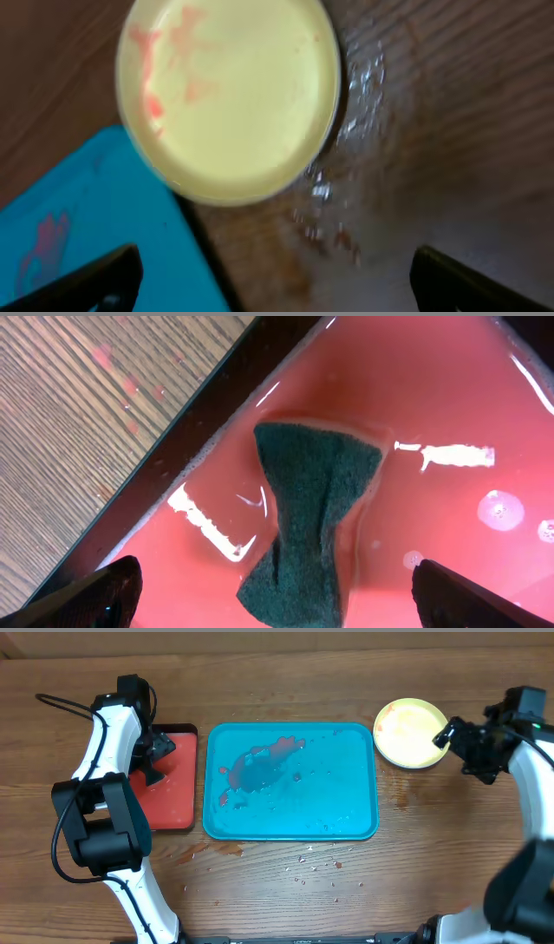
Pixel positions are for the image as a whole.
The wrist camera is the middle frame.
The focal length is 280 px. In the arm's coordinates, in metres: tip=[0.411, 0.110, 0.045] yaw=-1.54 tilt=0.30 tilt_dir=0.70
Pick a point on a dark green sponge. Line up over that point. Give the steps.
Dark green sponge: pixel (316, 520)
Spot straight below the gripper: (283, 548)
Offset right in the picture ≈ 0.012 m
Offset up in the picture ≈ 0.014 m
Picture right, in the arm's axes = (cos(yaw), sin(yaw)) = (cos(-1.54), sin(-1.54)) = (0.031, -1.000)
Picture up, in the arm's axes = (-sin(yaw), cos(yaw)) = (1.000, 0.031)
Move = offset right · picture right + offset up · picture up = 0.012 · (0.031, -1.000) + 0.014 · (1.000, 0.031) = (0.014, -0.012) m
Goal = tip + move = (0.411, 0.110) + (0.014, -0.012) = (0.425, 0.098) m
Length of the move = √(0.014² + (-0.012)²) = 0.018 m
Already lined up (within 0.02 m)? 0.018 < 0.02, so yes
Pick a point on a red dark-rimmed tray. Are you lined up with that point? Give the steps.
Red dark-rimmed tray: pixel (450, 394)
Spot straight below the gripper: (283, 548)
Offset right in the picture ≈ 0.063 m
Offset up in the picture ≈ 0.061 m
Picture right, in the arm's axes = (cos(yaw), sin(yaw)) = (cos(-1.54), sin(-1.54)) = (0.031, -1.000)
Picture up, in the arm's axes = (-sin(yaw), cos(yaw)) = (1.000, 0.031)
Move = offset right · picture right + offset up · picture up = 0.063 · (0.031, -1.000) + 0.061 · (1.000, 0.031) = (0.063, -0.061) m
Goal = tip + move = (0.411, 0.110) + (0.063, -0.061) = (0.474, 0.049) m
Length of the move = √(0.063² + (-0.061)²) = 0.088 m
Lined up (within 0.02 m)? 0.088 ≥ 0.02, so no
